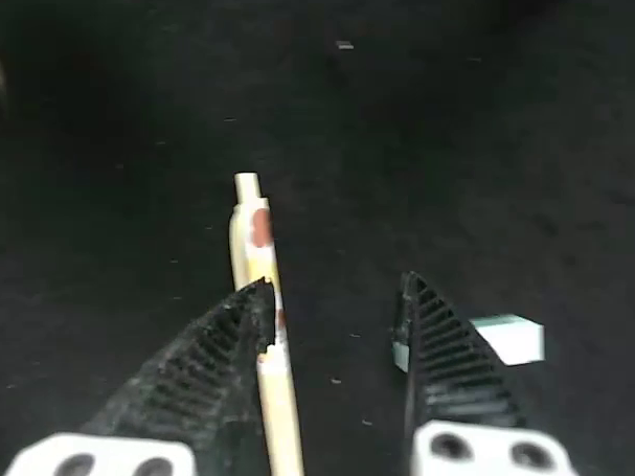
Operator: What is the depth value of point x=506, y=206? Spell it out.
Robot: nine inches
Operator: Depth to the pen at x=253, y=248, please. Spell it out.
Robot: seven inches
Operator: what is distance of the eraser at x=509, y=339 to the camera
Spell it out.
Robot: eight inches
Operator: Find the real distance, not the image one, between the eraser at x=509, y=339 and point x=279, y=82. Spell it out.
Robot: six inches
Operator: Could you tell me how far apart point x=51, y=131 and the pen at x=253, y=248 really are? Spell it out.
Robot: three inches
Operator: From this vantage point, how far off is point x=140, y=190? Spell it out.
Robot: seven inches
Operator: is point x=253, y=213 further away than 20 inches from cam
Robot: no
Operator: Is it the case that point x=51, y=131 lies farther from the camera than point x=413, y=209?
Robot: no
